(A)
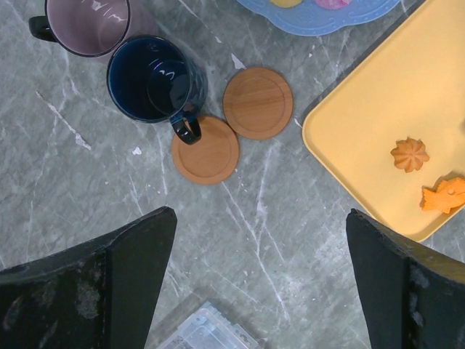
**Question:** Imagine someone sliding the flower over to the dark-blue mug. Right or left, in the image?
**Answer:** left

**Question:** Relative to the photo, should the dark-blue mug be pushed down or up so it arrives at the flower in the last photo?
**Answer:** down

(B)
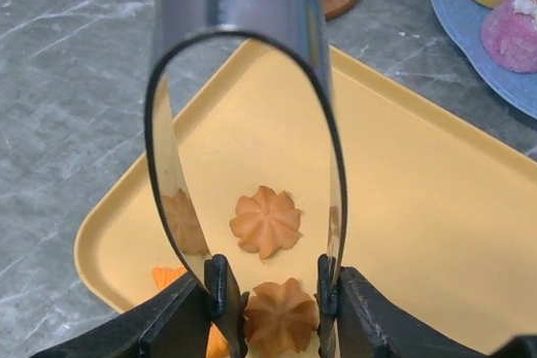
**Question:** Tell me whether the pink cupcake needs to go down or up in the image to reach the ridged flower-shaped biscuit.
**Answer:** down

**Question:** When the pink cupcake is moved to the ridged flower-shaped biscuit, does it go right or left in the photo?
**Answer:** left

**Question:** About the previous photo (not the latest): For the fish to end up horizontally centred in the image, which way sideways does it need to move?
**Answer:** left

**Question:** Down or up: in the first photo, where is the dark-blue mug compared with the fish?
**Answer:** up

